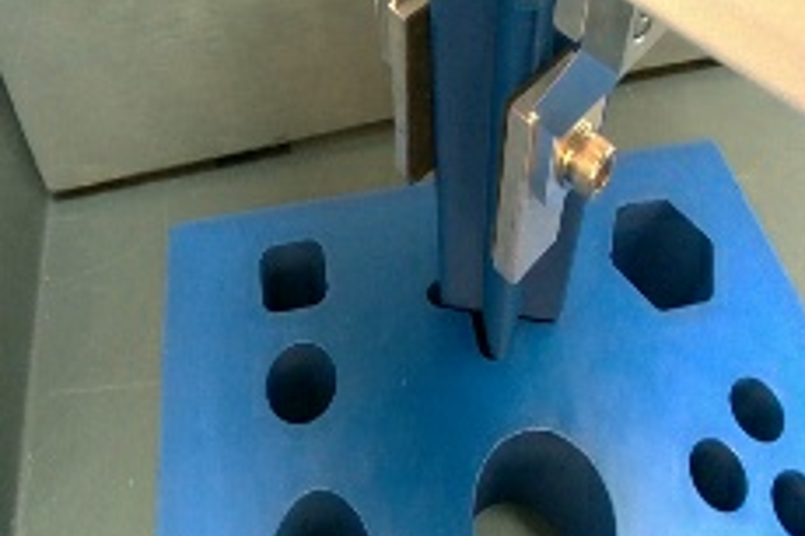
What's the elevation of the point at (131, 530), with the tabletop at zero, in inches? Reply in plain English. Its height is 0.0 inches.
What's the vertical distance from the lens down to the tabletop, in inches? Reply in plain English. The camera is at 8.2 inches.
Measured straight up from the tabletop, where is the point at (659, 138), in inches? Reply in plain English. Its height is 0.0 inches.
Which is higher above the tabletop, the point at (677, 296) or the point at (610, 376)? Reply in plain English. The point at (610, 376) is higher.
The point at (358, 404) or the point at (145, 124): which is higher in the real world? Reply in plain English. It's the point at (358, 404).
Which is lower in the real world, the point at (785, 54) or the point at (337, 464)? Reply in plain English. It's the point at (337, 464).
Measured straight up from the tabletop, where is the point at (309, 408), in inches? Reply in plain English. Its height is 0.9 inches.
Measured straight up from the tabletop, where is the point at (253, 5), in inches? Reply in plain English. Its height is 1.8 inches.
